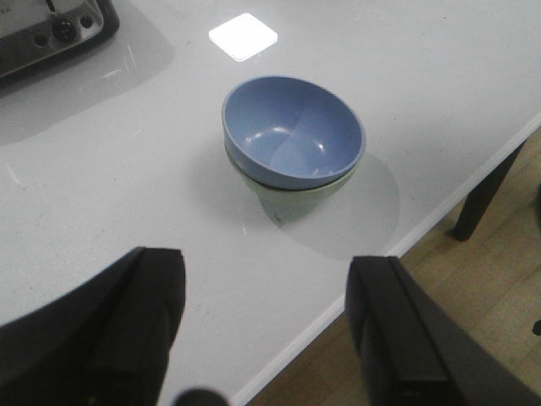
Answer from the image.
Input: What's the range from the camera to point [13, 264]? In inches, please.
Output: 15.4 inches.
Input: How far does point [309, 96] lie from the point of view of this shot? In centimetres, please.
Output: 43.0 centimetres.
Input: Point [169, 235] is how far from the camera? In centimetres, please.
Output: 40.2 centimetres.
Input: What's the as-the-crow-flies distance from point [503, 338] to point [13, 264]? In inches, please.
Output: 44.0 inches.
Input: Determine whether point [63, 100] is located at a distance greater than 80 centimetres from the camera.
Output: No.
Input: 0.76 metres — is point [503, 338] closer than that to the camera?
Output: No.
